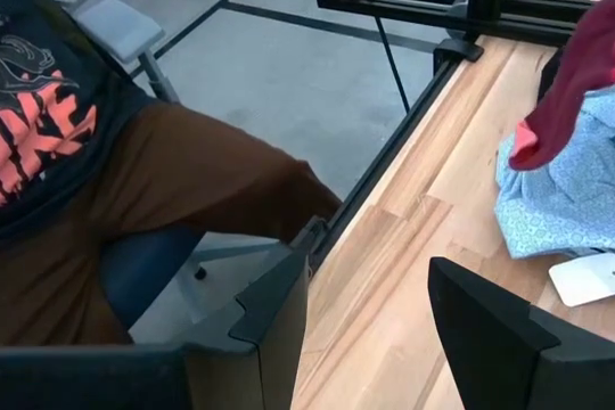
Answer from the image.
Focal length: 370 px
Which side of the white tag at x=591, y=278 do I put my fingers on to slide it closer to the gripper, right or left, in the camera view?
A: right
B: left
A: right

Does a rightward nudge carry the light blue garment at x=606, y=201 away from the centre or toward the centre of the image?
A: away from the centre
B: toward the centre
A: away from the centre

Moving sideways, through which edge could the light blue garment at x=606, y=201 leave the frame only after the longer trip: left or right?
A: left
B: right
A: left

